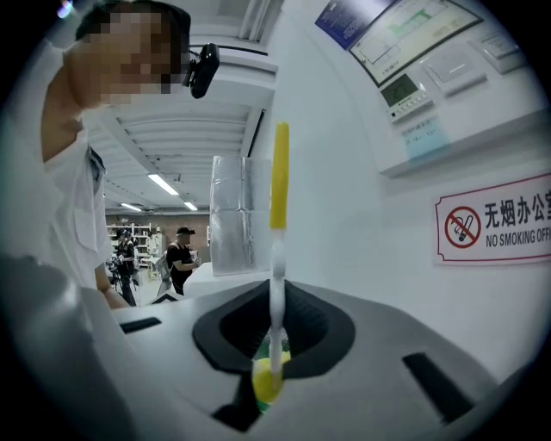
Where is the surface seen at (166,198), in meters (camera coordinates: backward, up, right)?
(-3.971, 0.715, -4.135)

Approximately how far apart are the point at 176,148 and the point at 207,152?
1.835 ft

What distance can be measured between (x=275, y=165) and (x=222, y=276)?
0.66m

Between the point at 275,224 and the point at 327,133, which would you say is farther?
the point at 327,133

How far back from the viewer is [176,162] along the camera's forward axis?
82.01 inches

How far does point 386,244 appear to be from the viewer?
22.7 centimetres

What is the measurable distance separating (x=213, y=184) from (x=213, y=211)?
152mm

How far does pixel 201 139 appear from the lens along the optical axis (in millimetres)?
1647

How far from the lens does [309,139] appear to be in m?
0.48

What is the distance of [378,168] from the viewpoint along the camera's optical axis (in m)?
0.21

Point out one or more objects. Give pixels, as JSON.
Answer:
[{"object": "sign", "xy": [495, 223]}]

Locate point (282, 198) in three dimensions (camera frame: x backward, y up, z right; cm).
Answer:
(-10.4, 1.5, 0.5)

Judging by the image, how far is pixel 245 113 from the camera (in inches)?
52.65

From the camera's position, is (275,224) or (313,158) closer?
(275,224)

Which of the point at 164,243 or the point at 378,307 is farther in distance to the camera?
the point at 164,243

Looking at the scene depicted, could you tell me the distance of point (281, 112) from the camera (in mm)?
742

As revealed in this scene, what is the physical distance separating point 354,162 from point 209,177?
3.35 m

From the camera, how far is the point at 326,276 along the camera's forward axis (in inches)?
15.48
